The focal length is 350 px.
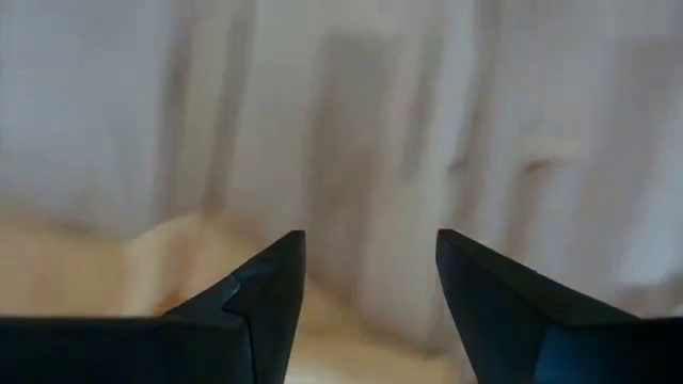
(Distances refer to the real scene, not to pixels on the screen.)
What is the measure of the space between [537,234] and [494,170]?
55 mm

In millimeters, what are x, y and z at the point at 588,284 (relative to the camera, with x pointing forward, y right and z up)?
(241, 175, -64)

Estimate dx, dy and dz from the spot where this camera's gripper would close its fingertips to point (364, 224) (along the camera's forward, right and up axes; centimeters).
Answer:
(11.2, 0.5, -0.2)

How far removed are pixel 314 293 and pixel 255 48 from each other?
0.504 feet

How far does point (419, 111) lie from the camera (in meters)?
0.210

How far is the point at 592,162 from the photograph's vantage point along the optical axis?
0.224 metres

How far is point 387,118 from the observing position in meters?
0.210

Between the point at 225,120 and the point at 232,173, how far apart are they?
32 mm

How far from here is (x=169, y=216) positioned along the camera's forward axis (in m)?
0.210

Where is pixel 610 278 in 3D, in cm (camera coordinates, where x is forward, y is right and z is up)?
(24.1, 19.1, -6.1)

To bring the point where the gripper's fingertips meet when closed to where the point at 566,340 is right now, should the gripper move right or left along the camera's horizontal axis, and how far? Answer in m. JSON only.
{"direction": "right", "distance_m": 0.026}

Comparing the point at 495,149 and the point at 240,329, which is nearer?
the point at 240,329

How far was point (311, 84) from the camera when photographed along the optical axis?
7.98 inches

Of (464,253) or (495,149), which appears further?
(495,149)

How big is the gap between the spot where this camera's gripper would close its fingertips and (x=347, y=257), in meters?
0.117

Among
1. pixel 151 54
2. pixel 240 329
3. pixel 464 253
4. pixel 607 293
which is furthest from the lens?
pixel 607 293

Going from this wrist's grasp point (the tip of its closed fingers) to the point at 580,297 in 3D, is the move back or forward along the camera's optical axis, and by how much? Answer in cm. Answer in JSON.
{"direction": "back", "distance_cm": 4.4}

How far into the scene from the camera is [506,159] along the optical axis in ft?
0.721

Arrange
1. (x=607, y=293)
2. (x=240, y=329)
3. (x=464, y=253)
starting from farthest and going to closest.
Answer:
(x=607, y=293)
(x=464, y=253)
(x=240, y=329)

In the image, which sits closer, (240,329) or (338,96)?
(240,329)

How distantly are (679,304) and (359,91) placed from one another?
0.277 meters

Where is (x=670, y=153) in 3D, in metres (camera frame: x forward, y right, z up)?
(0.227, 0.219, 0.026)

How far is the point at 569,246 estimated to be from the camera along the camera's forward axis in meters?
0.235

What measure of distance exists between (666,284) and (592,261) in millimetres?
61

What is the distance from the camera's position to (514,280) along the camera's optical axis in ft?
0.236

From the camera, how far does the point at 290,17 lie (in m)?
0.195

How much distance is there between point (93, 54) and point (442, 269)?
215 mm
